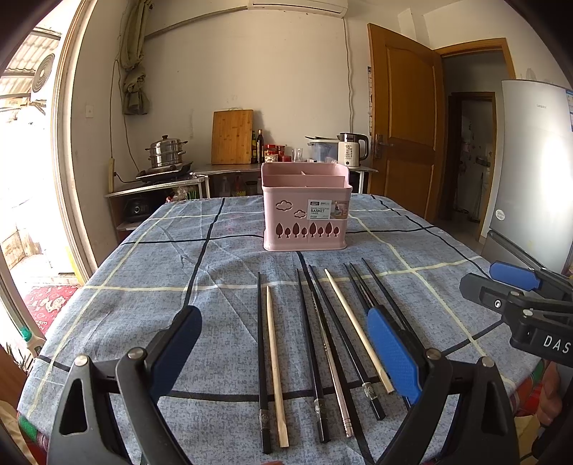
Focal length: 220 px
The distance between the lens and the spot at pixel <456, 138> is 2204 mm.
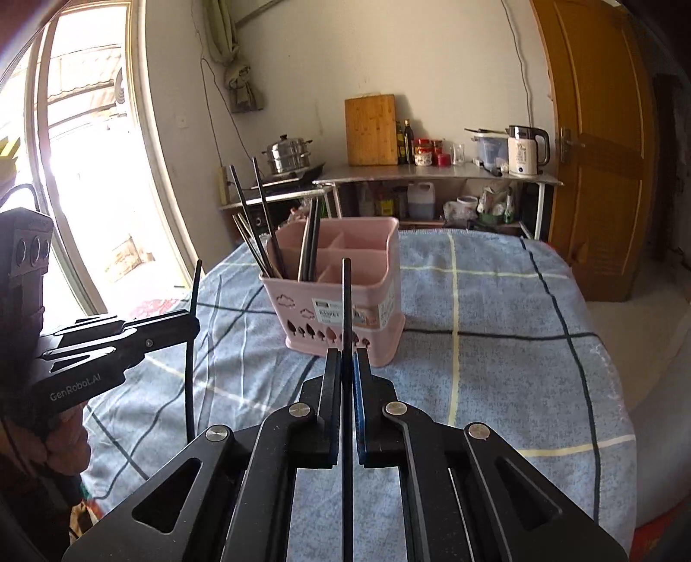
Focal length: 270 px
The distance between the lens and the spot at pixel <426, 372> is 271 mm.
